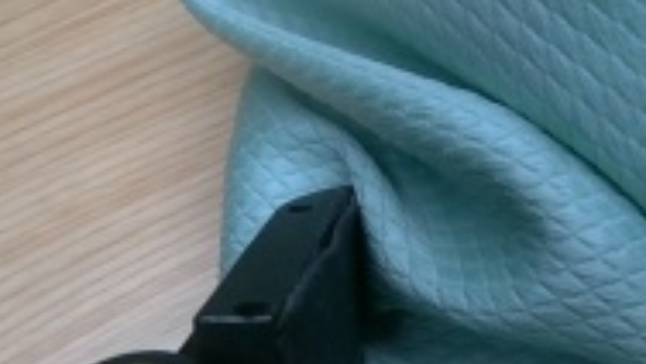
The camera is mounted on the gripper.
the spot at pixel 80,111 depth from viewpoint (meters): 0.143
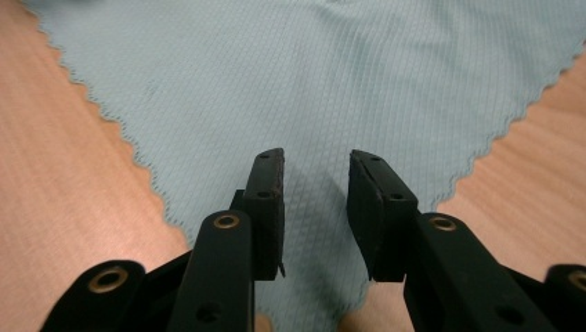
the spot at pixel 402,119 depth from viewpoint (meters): 0.129
